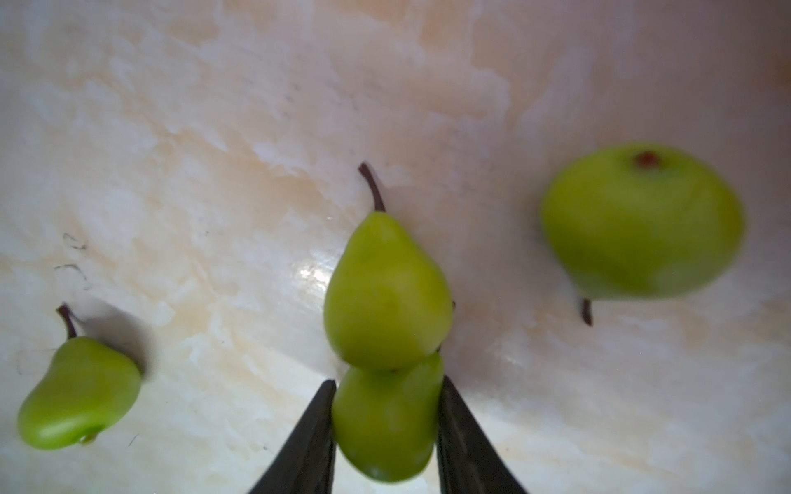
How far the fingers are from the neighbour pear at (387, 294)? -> About 2.0 inches from the neighbour pear at (387, 294).
